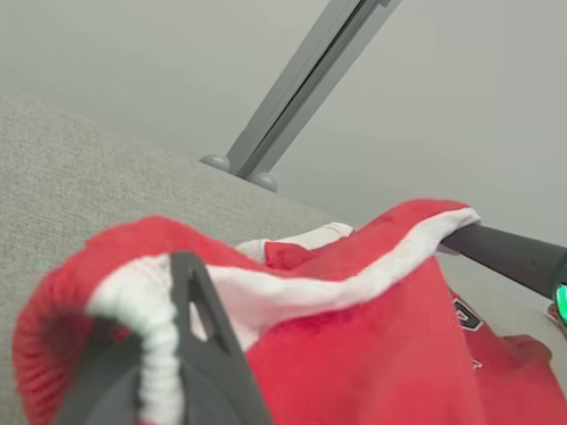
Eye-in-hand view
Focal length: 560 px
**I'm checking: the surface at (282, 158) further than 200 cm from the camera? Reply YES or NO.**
NO

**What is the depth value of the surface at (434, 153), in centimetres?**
76.3 cm

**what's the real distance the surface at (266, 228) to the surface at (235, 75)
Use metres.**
0.350 m

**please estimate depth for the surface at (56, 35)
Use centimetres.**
55.2 cm

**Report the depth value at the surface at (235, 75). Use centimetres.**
62.8 cm

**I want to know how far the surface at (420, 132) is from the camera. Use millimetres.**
738 mm

